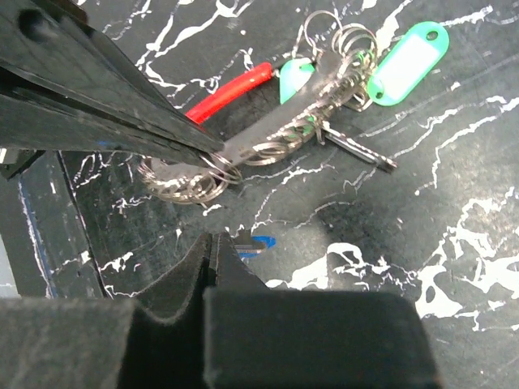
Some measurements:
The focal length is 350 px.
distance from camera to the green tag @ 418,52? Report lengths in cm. 18.9 cm.
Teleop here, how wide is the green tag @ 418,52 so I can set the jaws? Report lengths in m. 0.023 m.
